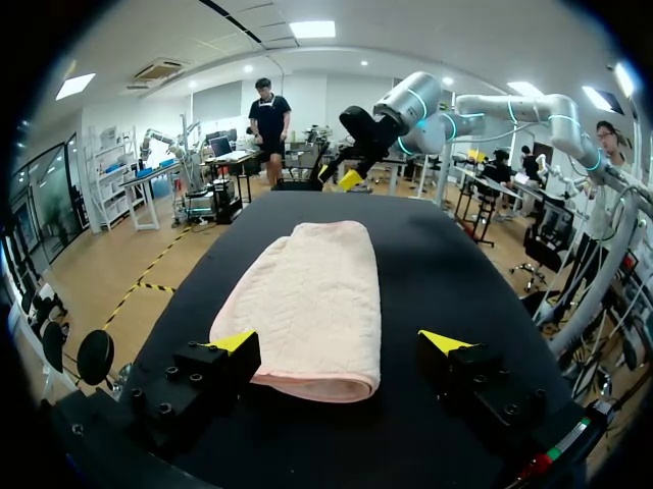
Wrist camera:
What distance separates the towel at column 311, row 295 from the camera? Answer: 29.3 cm.
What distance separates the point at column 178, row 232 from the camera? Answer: 198.9 cm.
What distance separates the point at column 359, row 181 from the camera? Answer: 35.5 cm.
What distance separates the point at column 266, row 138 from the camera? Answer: 218.1 cm.
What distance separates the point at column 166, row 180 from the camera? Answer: 306.7 cm.
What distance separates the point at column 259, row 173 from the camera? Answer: 362.3 cm.
